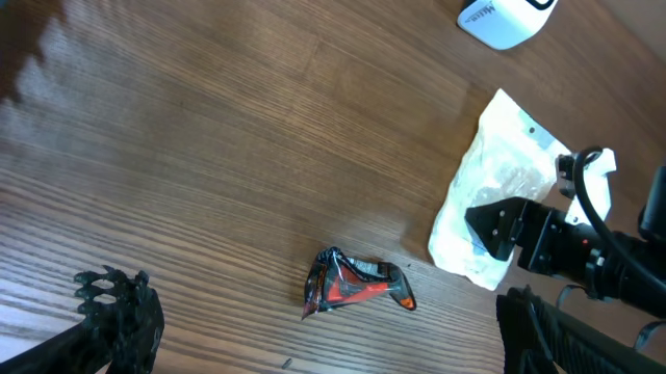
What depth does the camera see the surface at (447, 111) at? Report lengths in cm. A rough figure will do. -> 42 cm.
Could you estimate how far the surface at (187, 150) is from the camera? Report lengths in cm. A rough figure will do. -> 31 cm.
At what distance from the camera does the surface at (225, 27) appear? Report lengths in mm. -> 314 mm.
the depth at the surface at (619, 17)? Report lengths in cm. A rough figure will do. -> 54 cm.
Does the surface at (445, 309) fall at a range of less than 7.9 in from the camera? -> No.
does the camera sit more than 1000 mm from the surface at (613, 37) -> No.
